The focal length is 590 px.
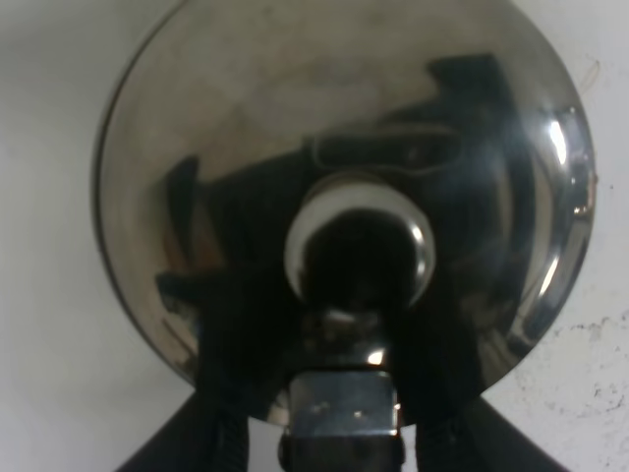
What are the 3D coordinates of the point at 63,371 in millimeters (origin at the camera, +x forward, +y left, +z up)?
(191, 81, -42)

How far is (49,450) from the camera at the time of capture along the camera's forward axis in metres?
0.20

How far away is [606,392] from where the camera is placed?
205 millimetres

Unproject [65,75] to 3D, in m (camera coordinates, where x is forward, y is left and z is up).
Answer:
(0.168, 0.071, 0.046)

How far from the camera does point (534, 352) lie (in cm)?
19.9

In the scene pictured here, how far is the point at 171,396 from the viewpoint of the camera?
0.641ft

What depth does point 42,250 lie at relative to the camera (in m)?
0.18

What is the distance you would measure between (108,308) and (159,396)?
0.03 metres

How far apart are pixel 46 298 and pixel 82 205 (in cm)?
3.2

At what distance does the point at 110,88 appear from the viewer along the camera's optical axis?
0.556 feet

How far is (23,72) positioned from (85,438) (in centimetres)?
11.5

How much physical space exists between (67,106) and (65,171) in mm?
19

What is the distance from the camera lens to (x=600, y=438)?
0.21 metres

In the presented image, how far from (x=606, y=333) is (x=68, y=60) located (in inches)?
7.33

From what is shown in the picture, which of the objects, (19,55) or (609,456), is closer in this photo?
(19,55)

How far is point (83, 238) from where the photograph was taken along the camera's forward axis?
180mm

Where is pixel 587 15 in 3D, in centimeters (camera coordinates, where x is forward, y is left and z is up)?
(17.3, -7.7, 6.4)

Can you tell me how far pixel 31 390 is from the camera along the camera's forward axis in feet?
0.63
